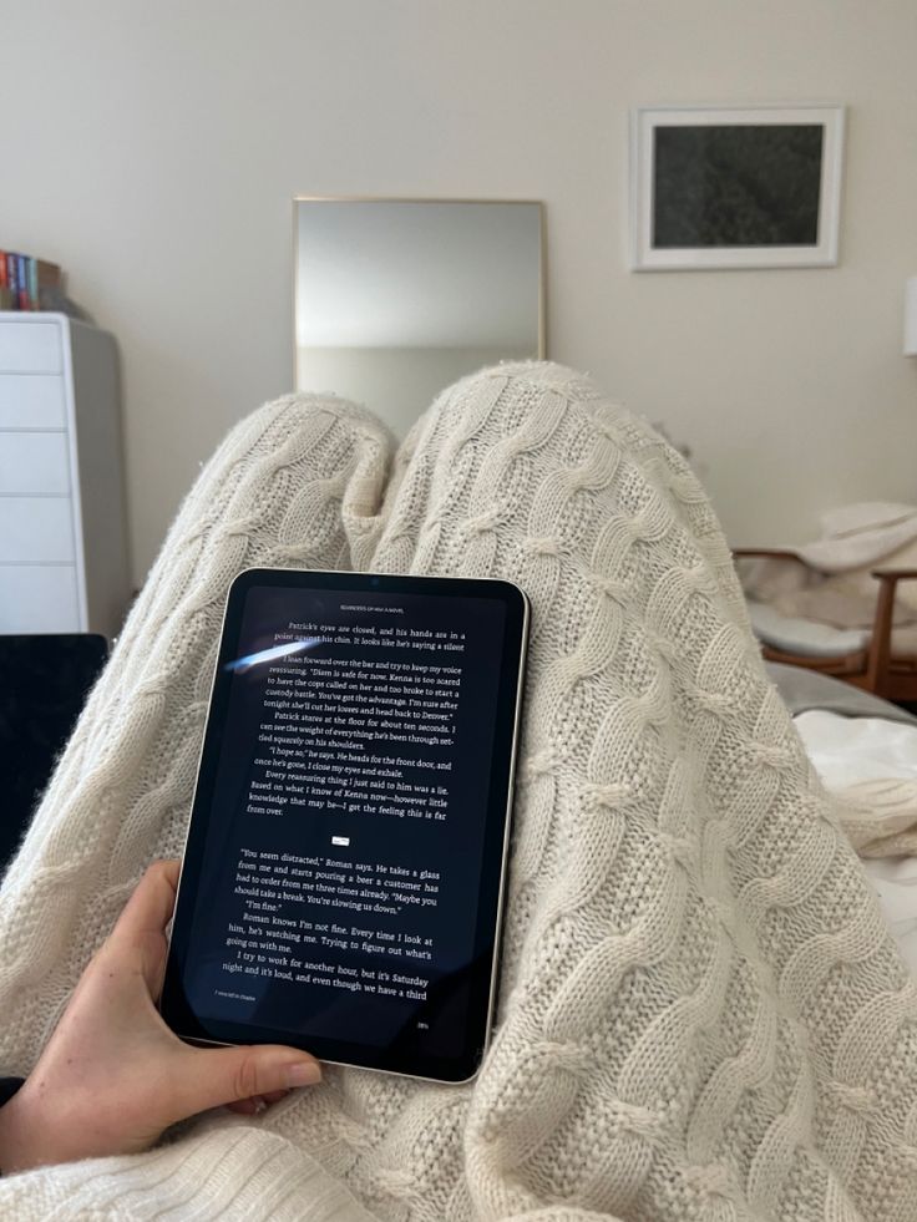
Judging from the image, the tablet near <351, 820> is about 185 millimeters long.
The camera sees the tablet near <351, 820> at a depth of 468 millimeters.
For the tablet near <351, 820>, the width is 120 millimeters.
